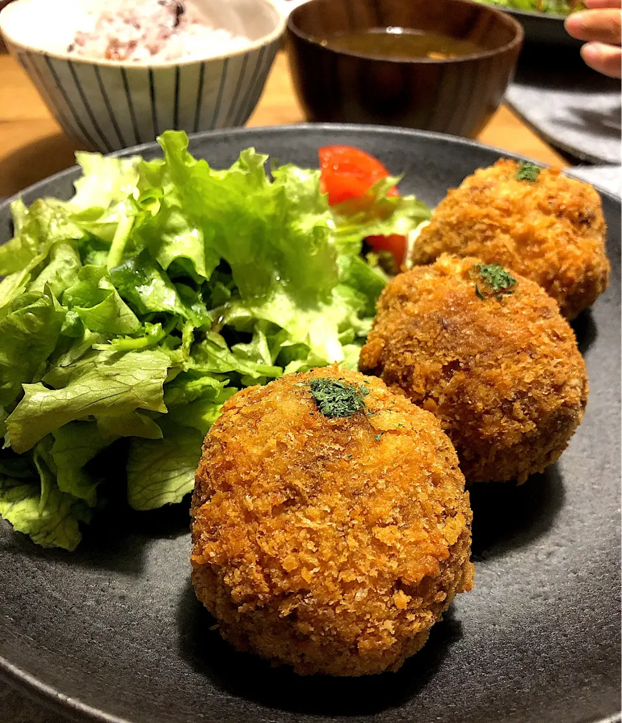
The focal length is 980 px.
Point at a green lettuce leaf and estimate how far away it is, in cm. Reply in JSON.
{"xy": [88, 393], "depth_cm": 25.0}
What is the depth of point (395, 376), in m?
0.271
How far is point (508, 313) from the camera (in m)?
0.270
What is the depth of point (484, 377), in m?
0.260
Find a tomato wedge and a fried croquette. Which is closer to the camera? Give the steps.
Tomato wedge: pixel (354, 184), depth ≈ 34.8 cm
Fried croquette: pixel (328, 523), depth ≈ 22.0 cm
Depths: 22.0 < 34.8
Closer to the camera: fried croquette
